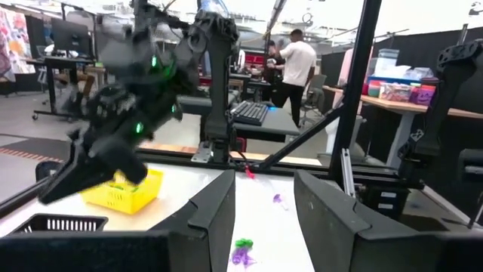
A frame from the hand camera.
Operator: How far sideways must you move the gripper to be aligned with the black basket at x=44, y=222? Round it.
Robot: 13 inches left or so.
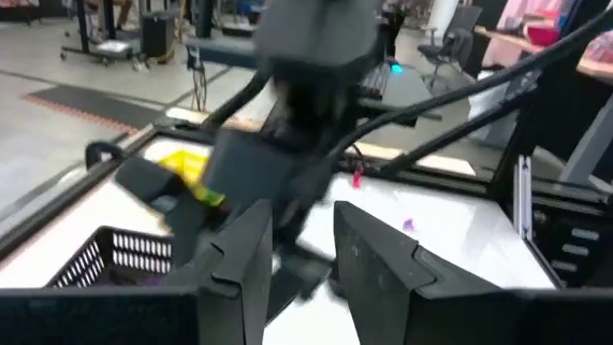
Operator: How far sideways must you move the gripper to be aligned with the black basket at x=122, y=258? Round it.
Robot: 8 inches left or so.
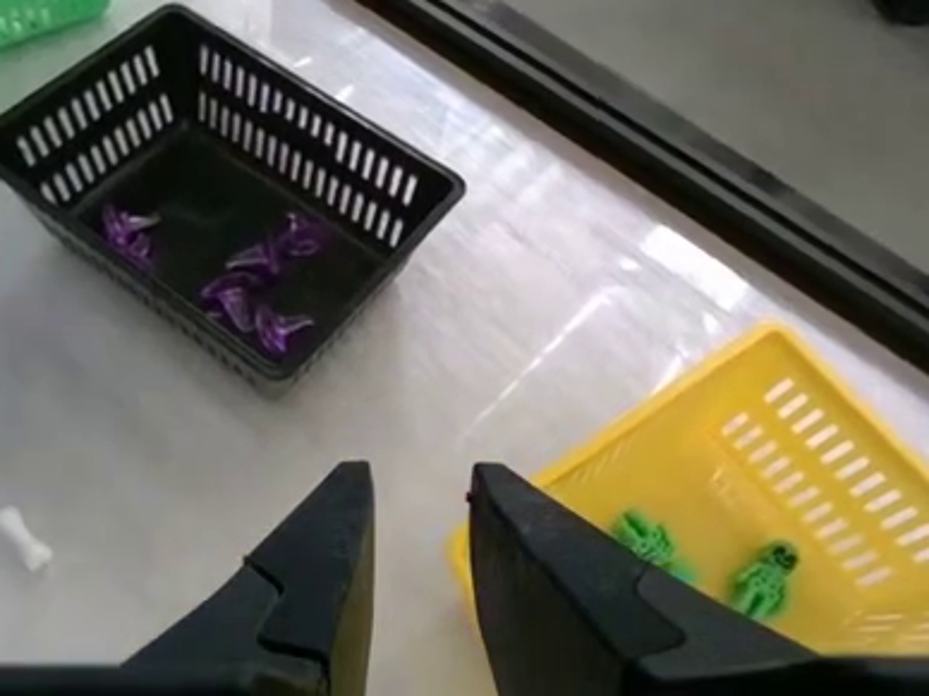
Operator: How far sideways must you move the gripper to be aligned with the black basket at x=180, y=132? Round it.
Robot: 4 inches left or so.
